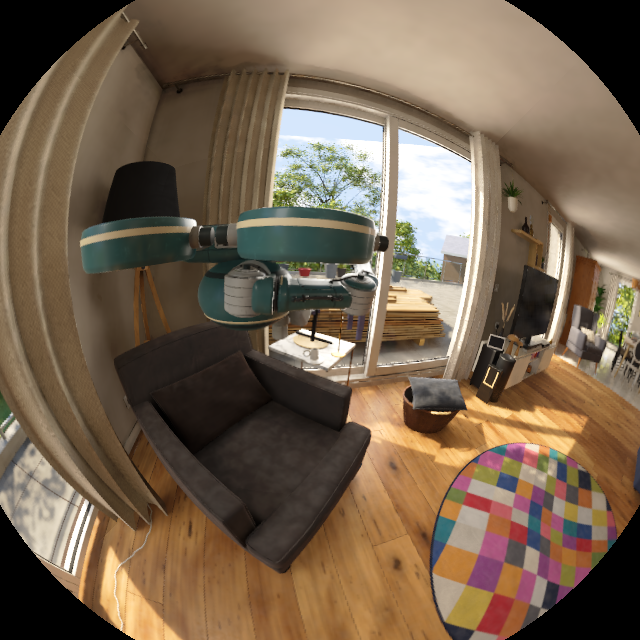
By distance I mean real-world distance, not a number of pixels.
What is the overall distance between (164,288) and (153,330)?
346 mm

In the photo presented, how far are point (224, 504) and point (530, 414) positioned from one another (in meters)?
2.430

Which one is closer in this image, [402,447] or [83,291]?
[83,291]

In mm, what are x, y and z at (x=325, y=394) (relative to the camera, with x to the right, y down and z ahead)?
(22, 302, 868)

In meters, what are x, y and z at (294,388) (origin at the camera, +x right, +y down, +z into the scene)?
(-0.113, 0.304, 0.953)

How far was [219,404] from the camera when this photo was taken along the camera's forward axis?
0.784 meters

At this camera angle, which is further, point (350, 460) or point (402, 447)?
point (402, 447)

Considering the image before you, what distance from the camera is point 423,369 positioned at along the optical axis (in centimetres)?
199.3

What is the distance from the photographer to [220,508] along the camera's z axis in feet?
1.154

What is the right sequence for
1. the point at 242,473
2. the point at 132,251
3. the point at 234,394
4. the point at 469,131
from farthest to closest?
the point at 469,131 > the point at 234,394 > the point at 242,473 > the point at 132,251

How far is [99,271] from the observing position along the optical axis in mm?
207

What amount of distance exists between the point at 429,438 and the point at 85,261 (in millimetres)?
1786

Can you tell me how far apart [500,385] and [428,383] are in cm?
92.2

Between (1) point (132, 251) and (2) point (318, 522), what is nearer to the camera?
(1) point (132, 251)

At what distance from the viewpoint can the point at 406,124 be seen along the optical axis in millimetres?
1189

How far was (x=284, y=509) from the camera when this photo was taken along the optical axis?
500 mm

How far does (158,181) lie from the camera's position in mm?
668

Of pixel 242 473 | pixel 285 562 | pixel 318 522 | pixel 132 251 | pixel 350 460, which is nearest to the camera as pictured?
pixel 132 251

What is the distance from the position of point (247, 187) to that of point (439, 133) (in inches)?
66.25

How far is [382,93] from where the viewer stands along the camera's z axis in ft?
3.179

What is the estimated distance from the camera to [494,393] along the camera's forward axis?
1.525m

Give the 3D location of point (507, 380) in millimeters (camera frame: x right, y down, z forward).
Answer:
(1693, 546, 1457)

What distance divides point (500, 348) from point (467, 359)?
359 millimetres
